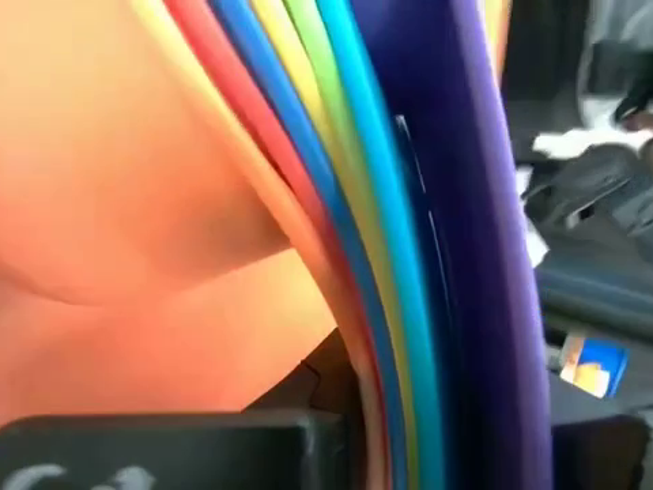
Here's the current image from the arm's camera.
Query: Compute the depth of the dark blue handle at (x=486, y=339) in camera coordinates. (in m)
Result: 0.055m.
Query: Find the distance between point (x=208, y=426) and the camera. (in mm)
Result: 36mm.
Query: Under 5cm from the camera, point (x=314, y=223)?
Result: No.
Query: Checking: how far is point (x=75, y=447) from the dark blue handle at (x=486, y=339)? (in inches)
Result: 1.8in.
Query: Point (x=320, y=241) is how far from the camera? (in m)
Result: 0.064m.
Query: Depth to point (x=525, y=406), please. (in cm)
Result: 5.1cm.
